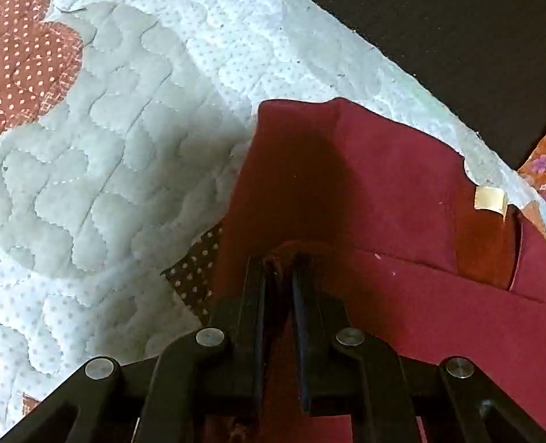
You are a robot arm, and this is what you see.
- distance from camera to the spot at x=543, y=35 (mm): 199
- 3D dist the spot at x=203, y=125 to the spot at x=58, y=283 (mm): 96
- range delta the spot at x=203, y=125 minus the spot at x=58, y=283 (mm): 39
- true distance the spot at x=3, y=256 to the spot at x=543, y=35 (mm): 378
